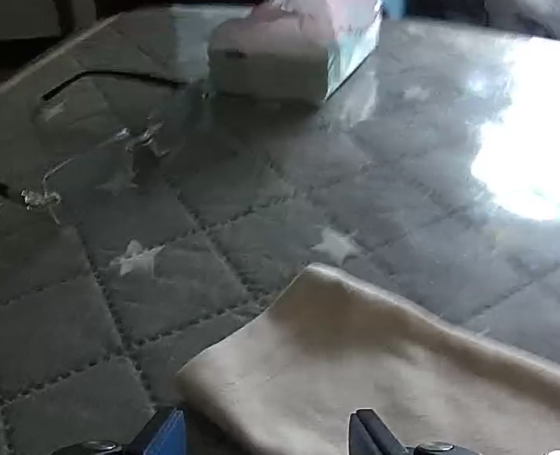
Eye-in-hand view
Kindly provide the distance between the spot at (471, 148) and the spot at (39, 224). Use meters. They're about 0.246 m apart.
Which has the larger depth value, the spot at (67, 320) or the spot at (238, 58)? The spot at (238, 58) is further.
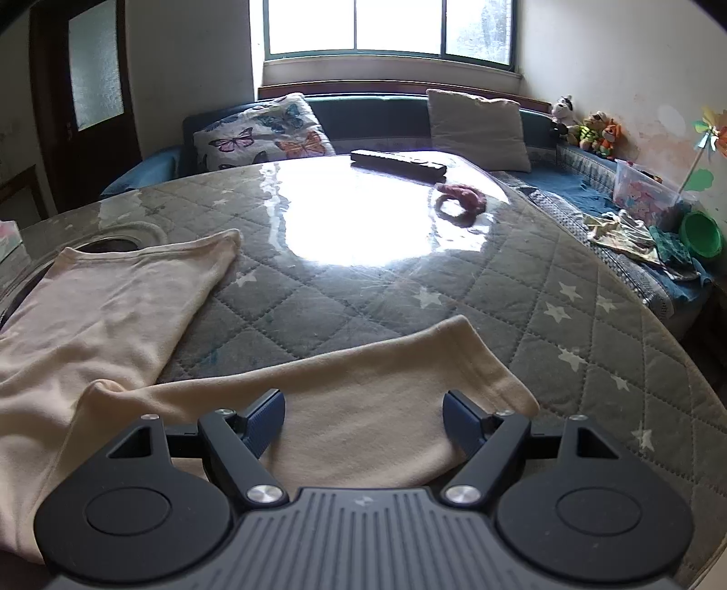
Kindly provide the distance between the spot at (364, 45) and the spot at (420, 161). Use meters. They're about 2.334 m apart.
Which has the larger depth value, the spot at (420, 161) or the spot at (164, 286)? The spot at (420, 161) is further.
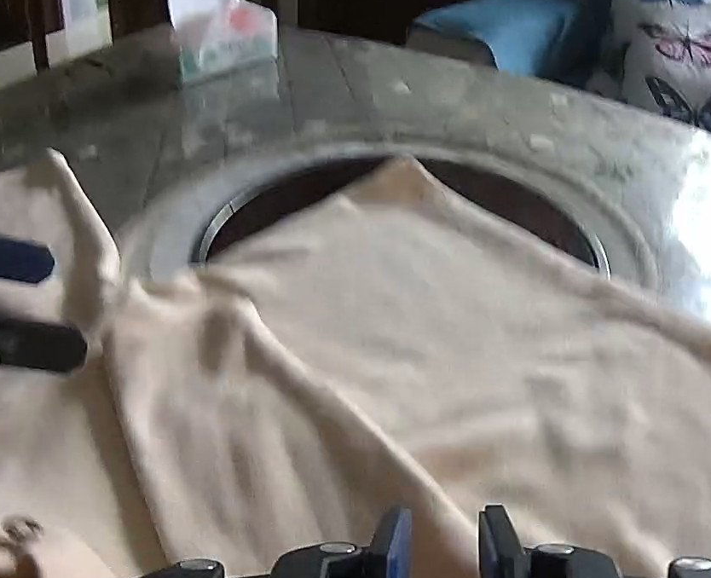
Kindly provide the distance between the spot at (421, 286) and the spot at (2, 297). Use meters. They're about 0.233 m apart.
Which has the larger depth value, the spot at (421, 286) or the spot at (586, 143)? The spot at (586, 143) is further.
